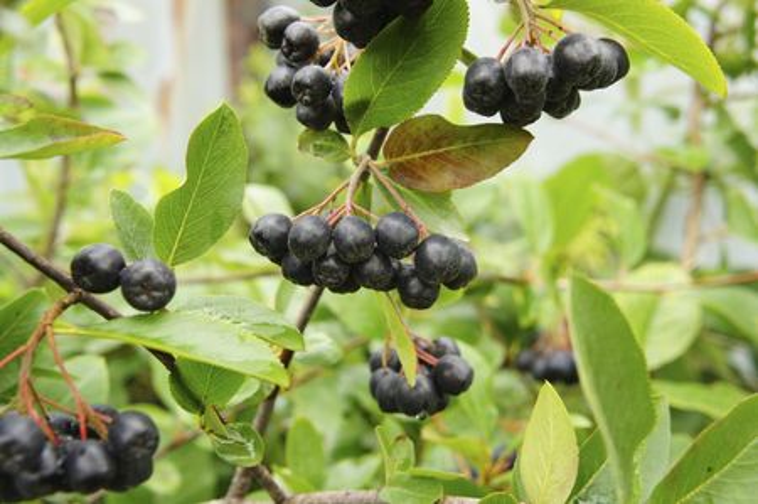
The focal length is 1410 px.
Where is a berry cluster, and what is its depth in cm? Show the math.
Pixel: (364, 255)
Endpoints: (250, 238), (475, 272)
Size in the image = √((475 − 250)² + (272 − 238)²) = 228 px
Actual size ≈ 4.4 cm
Distance = focal length × actual size ÷ size in the image = 1410 × 4.4 ÷ 228 = 27.2 cm
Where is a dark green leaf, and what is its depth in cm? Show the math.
Pixel: (204, 191)
Endpoints: (174, 265), (234, 115)
Size in the image = √((234 − 174)² + (265 − 115)²) = 162 px
Actual size ≈ 3.2 cm
Distance = focal length × actual size ÷ size in the image = 1410 × 3.2 ÷ 162 = 27.9 cm
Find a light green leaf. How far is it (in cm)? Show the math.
Pixel: (192, 341)
Endpoints: (61, 324), (283, 368)
Size in the image = √((283 − 61)² + (368 − 324)²) = 226 px
Actual size ≈ 4.0 cm
Distance = focal length × actual size ÷ size in the image = 1410 × 4.0 ÷ 226 = 25.0 cm
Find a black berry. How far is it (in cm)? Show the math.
Pixel: (149, 285)
Endpoints: (122, 282), (176, 289)
Size in the image = √((176 − 122)² + (289 − 282)²) = 54 px
Actual size ≈ 1.0 cm
Distance = focal length × actual size ÷ size in the image = 1410 × 1.0 ÷ 54 = 26.1 cm
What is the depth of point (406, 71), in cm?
27.3
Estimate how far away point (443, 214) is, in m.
0.284
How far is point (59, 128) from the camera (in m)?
0.271
